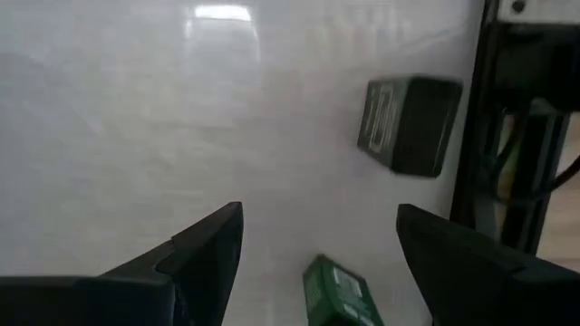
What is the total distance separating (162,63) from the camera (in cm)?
22.5

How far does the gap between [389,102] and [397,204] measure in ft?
0.37

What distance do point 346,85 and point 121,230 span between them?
0.759 ft

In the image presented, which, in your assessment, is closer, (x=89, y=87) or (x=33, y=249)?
(x=89, y=87)

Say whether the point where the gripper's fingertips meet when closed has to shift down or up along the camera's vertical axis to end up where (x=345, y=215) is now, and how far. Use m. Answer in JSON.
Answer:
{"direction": "down", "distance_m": 0.028}

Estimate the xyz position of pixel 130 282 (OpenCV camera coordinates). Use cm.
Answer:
(-2.7, 2.0, 4.8)

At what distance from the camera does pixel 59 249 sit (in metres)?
0.26

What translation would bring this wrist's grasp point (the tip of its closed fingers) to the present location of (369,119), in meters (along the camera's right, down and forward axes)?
(0.046, -0.053, 0.111)

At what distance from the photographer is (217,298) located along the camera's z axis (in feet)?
0.28

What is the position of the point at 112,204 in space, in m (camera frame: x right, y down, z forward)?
(-0.156, 0.034, 0.251)

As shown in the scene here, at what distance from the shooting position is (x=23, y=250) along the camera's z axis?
0.844 feet

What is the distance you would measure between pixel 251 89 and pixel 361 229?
0.517 ft

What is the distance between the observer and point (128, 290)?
0.152 feet

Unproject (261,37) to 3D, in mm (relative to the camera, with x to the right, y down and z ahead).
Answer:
(-25, -98, 224)

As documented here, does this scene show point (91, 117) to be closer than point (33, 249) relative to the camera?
Yes

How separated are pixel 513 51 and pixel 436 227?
0.20 metres

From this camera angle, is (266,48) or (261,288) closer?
(266,48)

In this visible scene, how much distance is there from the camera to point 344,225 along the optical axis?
26.8 centimetres

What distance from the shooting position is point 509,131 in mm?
244

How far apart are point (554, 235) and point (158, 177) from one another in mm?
367

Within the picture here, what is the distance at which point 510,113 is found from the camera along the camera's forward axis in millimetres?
224

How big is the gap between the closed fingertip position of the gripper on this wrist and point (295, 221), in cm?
15.9

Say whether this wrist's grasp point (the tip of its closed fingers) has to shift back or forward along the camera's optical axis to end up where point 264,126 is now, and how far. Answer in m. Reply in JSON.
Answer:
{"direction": "forward", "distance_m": 0.132}

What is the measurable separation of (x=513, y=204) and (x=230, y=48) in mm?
272

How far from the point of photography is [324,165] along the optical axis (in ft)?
0.83
